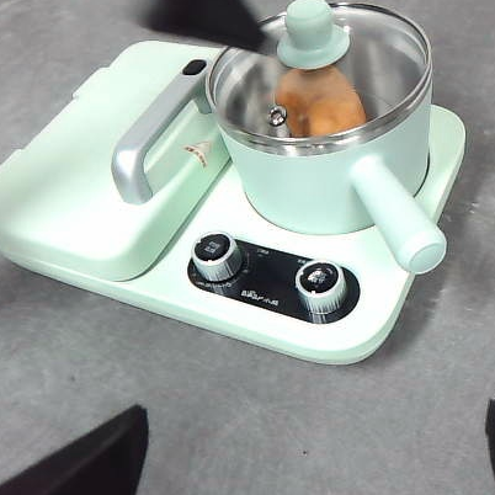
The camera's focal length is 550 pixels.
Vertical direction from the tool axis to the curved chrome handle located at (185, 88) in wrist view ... up
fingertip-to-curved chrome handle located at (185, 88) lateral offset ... left by 4 inches
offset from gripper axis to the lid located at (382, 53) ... right by 2 inches / up by 3 inches
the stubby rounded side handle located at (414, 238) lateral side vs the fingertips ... right
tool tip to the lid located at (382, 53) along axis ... 14 inches
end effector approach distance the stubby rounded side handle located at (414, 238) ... 8 inches
